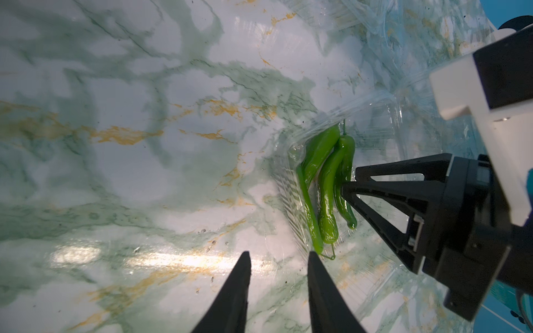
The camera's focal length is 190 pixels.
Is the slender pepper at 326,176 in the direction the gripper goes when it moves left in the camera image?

no

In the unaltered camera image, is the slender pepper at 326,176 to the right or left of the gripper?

right

